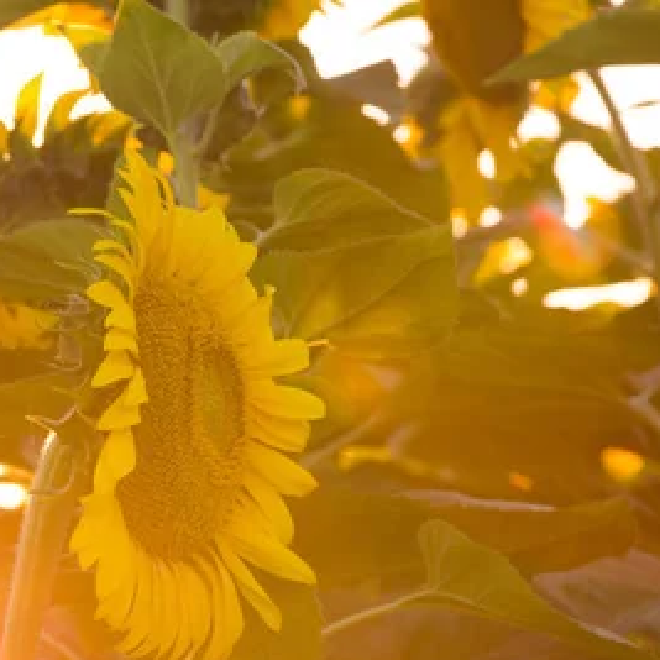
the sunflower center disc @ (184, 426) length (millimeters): 122
